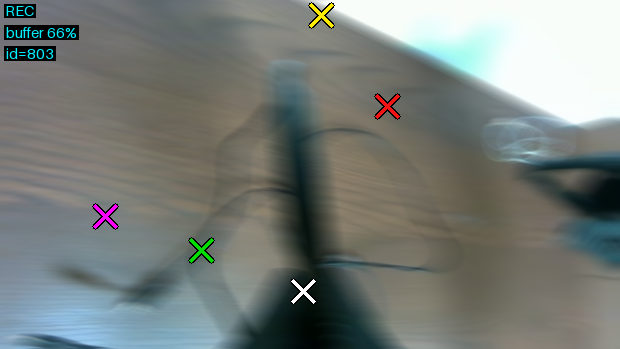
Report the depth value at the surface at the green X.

36.6 centimetres

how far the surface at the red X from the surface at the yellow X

18.6 centimetres

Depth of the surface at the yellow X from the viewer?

50.2 centimetres

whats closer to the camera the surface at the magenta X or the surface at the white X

the surface at the white X

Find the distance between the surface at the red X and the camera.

54.8 centimetres

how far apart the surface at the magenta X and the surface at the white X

32.3 centimetres

